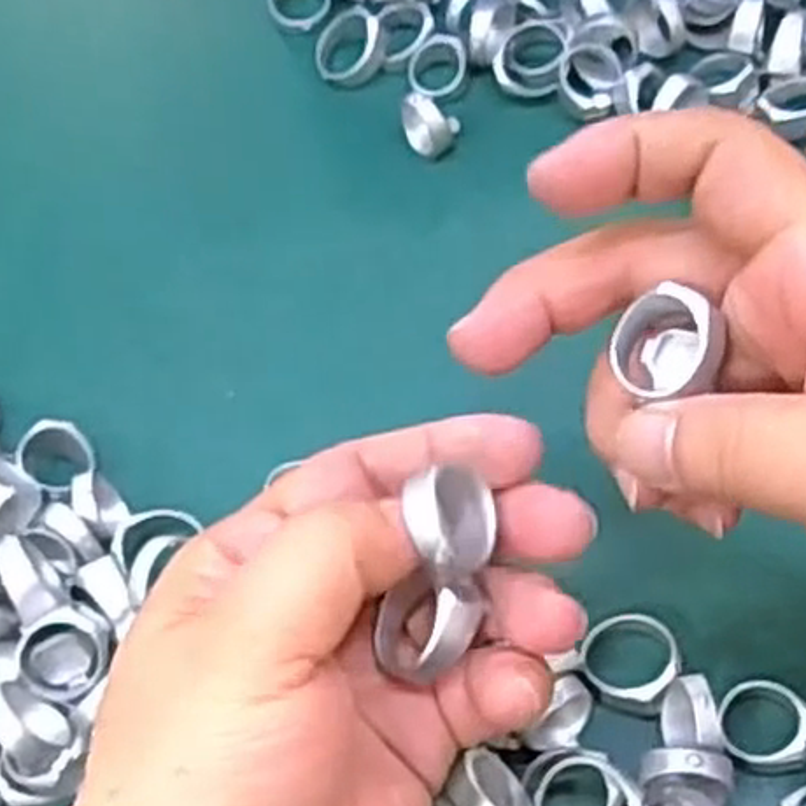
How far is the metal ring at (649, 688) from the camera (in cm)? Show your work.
Opposite edges: (580, 662), (681, 662)
True size ≈ 2.6 cm
Apparent size = 681 - 580 = 101 px
Focal length ≈ 1190 px
Distance from the camera = focal length × true size / apparent size = 1190 × 2.6 / 101 = 30.6 cm
